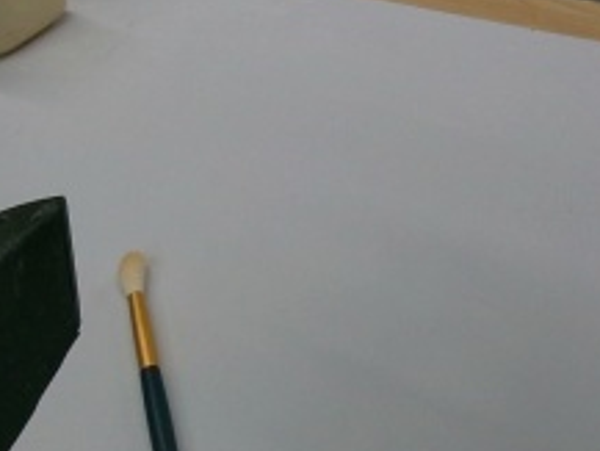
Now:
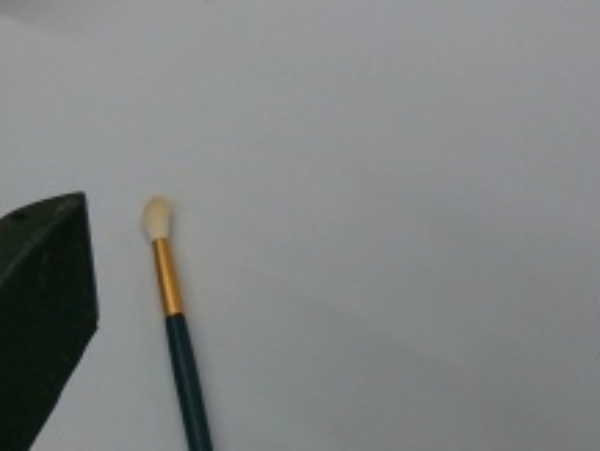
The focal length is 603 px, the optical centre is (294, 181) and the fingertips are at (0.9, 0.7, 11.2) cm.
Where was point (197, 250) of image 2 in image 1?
[174, 303]
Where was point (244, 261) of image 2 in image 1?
[220, 310]
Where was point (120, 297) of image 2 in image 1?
[93, 353]
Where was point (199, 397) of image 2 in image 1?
[173, 447]
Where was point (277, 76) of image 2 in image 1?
[254, 130]
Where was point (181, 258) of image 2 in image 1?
[157, 312]
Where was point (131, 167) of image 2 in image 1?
[107, 224]
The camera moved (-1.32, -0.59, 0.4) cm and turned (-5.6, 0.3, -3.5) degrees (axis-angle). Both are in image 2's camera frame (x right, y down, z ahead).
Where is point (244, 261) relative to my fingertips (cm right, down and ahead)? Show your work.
Same point in image 1: (220, 310)
Lens distortion: small
Corrected for the turn = (220, 310) rotated by (5.6, -0.3, 3.5) degrees = (212, 245)
Disparity in x = 212 − 244 = -32 px
Pixels from centre = 212 − 294 = -82 px
Depth = (focal length × move right − pixels from centre × move ahead) ÷ disparity = (603 × (-1.32) − (-82) × 0.4) ÷ (-32) = (-795.96 − (-32.8)) ÷ (-32) = -763.16 ÷ (-32) = 23.8 cm
Right of the camera = (x − centre x) × depth ÷ focal length = (244 − 294) × 23.8 ÷ 603 = -2.0 cm
Down from the camera = (y − centre y) × depth ÷ focal length = (261 − 181) × 23.8 ÷ 603 = 3.2 cm
From the fingertips = (right, down, depth) − fingertips = (-2.0, 3.2, 23.8) − (0.9, 0.7, 11.2) = (-2.9, 2.5, 12.6) cm
Between the fingers? no
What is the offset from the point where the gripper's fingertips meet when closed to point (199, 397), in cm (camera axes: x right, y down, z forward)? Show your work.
Same point in image 1: (173, 447)
Lens distortion: small
Corrected for the turn = (173, 447) rotated by (5.6, -0.3, 3.5) degrees = (160, 372)
Disparity in x = 160 − 199 = -39 px
Pixels from centre = 160 − 294 = -134 px
Depth = (focal length × move right − pixels from centre × move ahead) ÷ disparity = (603 × (-1.32) − (-134) × 0.4) ÷ (-39) = (-795.96 − (-53.6)) ÷ (-39) = -742.36 ÷ (-39) = 19.0 cm
Right of the camera = (x − centre x) × depth ÷ focal length = (199 − 294) × 19.0 ÷ 603 = -3.0 cm
Down from the camera = (y − centre y) × depth ÷ focal length = (397 − 181) × 19.0 ÷ 603 = 6.8 cm
From the fingertips = (right, down, depth) − fingertips = (-3.0, 6.8, 19.0) − (0.9, 0.7, 11.2) = (-3.9, 6.1, 7.8) cm
Between the fingers? no
